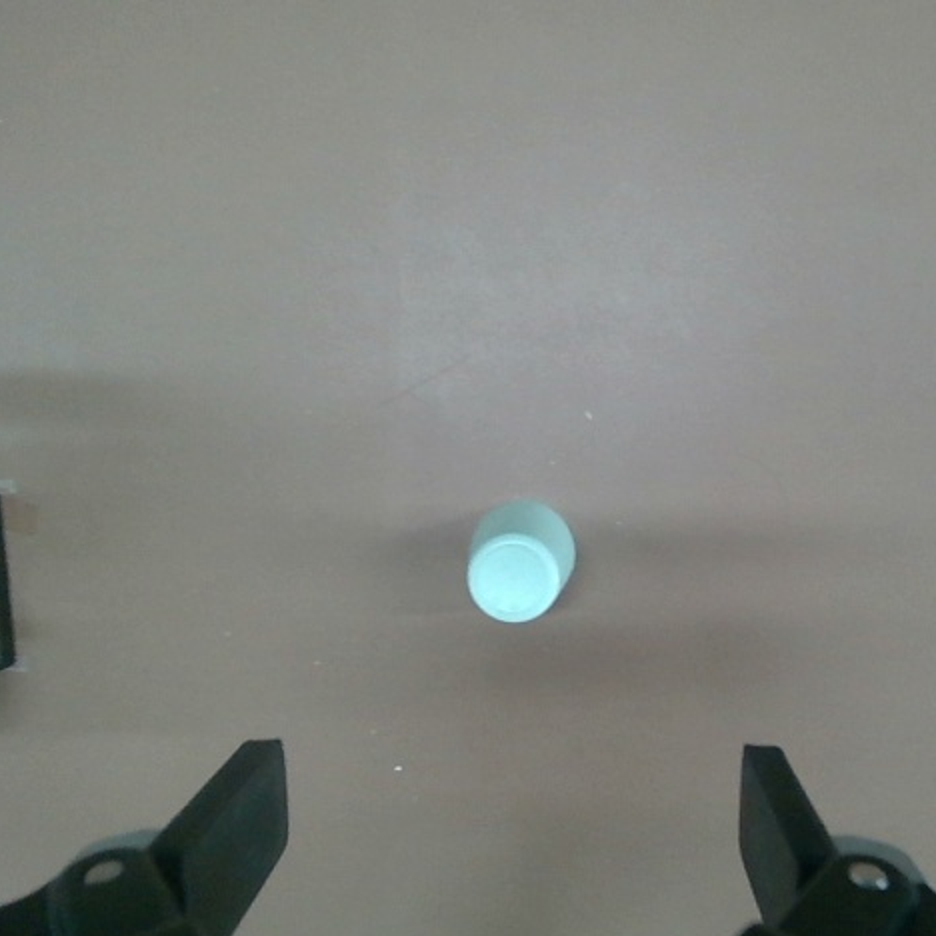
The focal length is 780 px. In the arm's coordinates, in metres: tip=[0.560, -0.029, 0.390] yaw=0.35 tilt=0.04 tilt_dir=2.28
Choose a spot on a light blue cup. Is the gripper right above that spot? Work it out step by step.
Light blue cup: at (521, 549)
Spot straight below the gripper: (560, 527)
Offset right in the image: about -0.022 m
Offset up in the image: about -0.005 m
Image right, in the arm's axes = (cos(yaw), sin(yaw)) = (cos(0.35), sin(0.35)) = (0.939, 0.343)
Image up, in the arm's axes = (-sin(yaw), cos(yaw)) = (-0.343, 0.939)
Move = offset right * image right + offset up * image up = -0.022 * (0.939, 0.343) + (-0.005) * (-0.343, 0.939) = (-0.019, -0.012) m
Target = tip + move = (0.560, -0.029) + (-0.019, -0.012) = (0.541, -0.041) m
Distance to move = sqrt((-0.019)^2 + (-0.012)^2) = 0.022 m
Lined up (within 0.02 m)? 0.022 >= 0.02, so no
